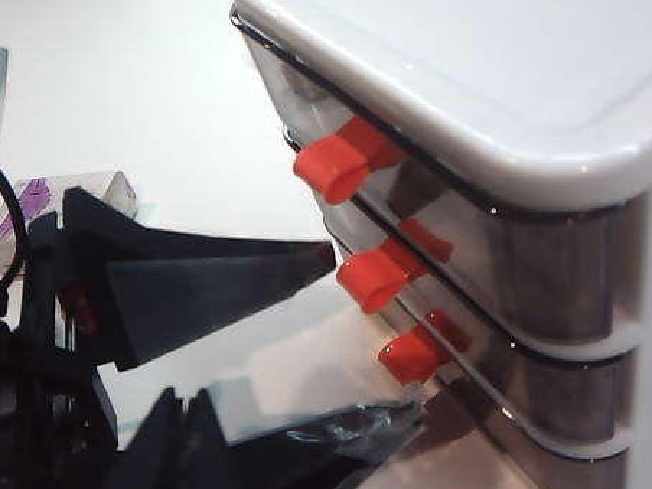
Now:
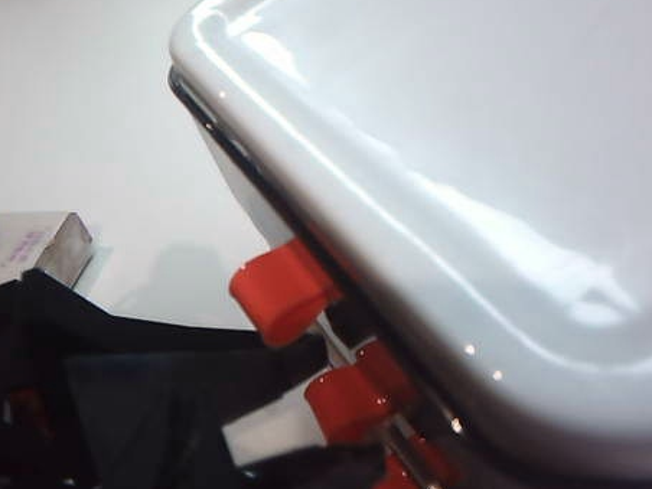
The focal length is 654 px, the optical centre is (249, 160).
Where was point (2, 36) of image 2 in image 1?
[18, 28]
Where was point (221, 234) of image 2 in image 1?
[255, 184]
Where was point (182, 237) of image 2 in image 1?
[219, 189]
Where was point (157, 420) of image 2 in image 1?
on the gripper
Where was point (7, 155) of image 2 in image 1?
[41, 132]
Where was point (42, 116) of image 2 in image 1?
[70, 95]
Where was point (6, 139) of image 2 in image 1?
[37, 118]
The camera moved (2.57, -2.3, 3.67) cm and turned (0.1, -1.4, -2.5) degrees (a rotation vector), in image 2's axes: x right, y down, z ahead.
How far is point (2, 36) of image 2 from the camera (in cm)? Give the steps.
In image 1: (18, 28)
Lens distortion: small
Corrected for the turn = (18, 28) rotated by (-0.1, 1.4, 2.5) degrees = (42, 21)
Disparity in x = 42 − 2 = 40 px
Pixels from centre = 42 − 249 = -207 px
Depth = (focal length × move right − pixels from centre × move ahead) ÷ disparity = (654 × 2.57 − (-207) × 3.67) ÷ 40 = (1680.78 − (-759.69)) ÷ 40 = 2440.47 ÷ 40 = 61.0 cm
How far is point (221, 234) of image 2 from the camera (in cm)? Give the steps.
In image 1: (255, 184)
Lens distortion: small
Corrected for the turn = (255, 184) rotated by (-0.1, 1.4, 2.5) degrees = (270, 186)
Disparity in x = 270 − 221 = 49 px
Pixels from centre = 270 − 249 = 21 px
Depth = (focal length × move right − pixels from centre × move ahead) ÷ disparity = (654 × 2.57 − 21 × 3.67) ÷ 49 = (1680.78 − 77.07) ÷ 49 = 1603.71 ÷ 49 = 32.7 cm
